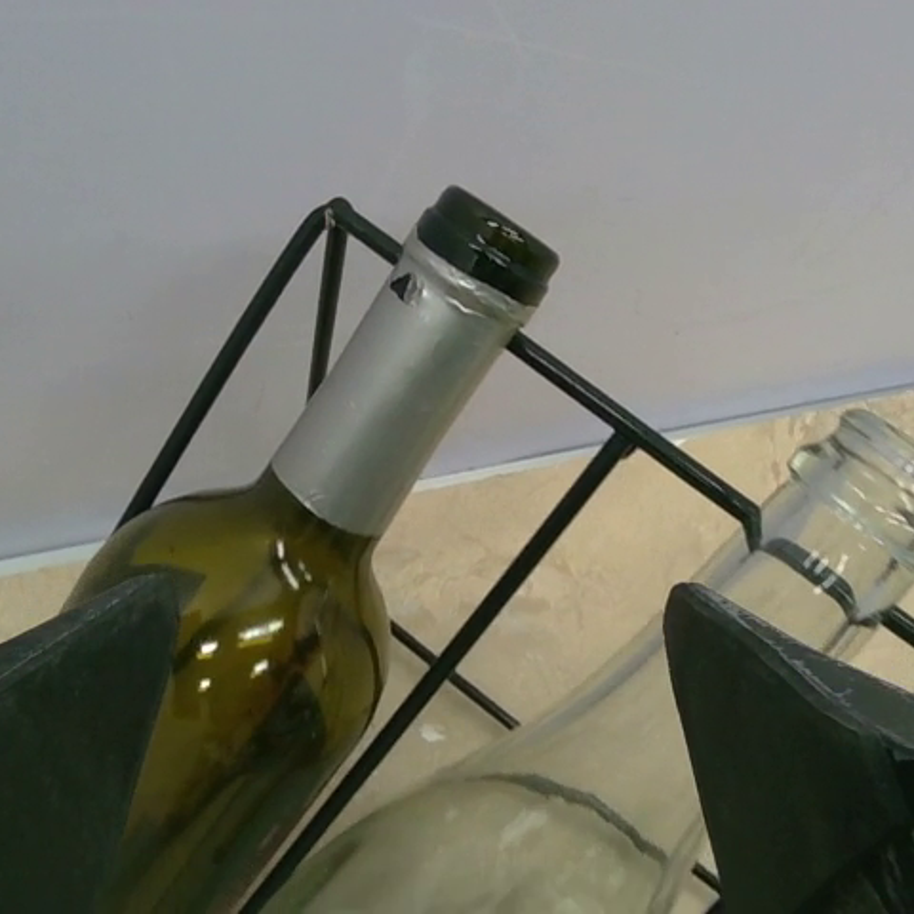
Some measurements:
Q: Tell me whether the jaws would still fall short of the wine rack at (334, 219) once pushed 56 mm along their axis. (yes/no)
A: Yes
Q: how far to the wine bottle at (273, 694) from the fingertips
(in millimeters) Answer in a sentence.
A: The gap between the jaw tips and the wine bottle at (273, 694) is about 42 mm.
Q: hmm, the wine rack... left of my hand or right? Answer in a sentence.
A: With the gripper as reference, the wine rack sits to the left.
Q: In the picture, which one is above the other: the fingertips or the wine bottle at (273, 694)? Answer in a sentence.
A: In the picture, the fingertips are above the wine bottle at (273, 694).
